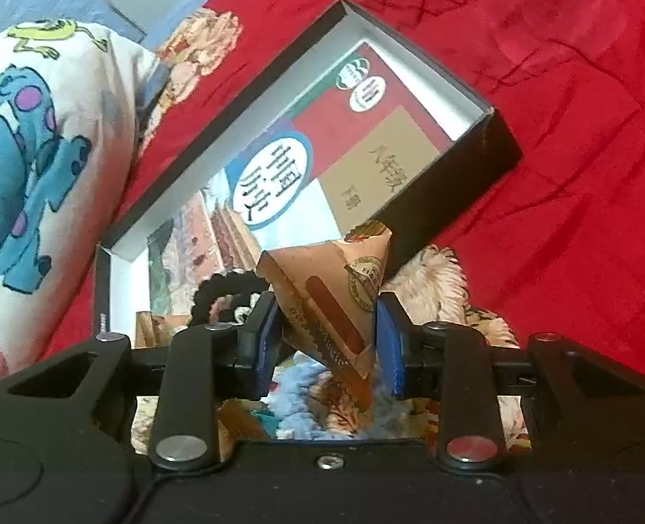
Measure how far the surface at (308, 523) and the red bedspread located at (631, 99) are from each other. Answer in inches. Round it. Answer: 9
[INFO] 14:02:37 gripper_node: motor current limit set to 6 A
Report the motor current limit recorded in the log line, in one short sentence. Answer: The motor current limit is 6 A.
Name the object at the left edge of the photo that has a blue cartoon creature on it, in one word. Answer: Pillow
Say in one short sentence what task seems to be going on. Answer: The gripper is holding a small wrapped packet over an open box, apparently to pick it up or put it down.
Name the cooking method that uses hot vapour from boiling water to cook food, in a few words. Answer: Steaming
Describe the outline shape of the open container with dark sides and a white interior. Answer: It is rectangular.
